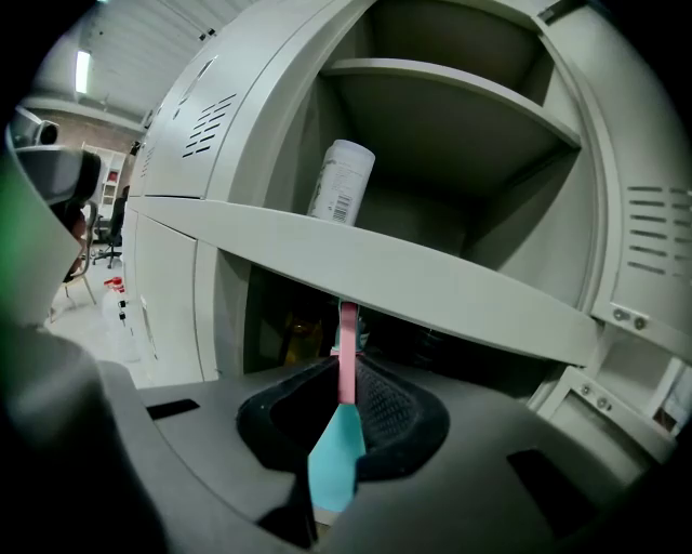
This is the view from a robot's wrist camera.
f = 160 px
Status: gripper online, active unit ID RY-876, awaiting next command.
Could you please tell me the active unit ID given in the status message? RY-876
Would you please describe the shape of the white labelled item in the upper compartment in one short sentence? It is roughly cylindrical.
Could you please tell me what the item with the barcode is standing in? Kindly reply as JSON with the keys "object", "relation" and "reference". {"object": "white container", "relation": "in", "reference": "open cabinet"}
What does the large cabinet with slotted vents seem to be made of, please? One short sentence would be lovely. It seems to be made of painted metal.
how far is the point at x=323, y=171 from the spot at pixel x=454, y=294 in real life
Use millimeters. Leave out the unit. 138
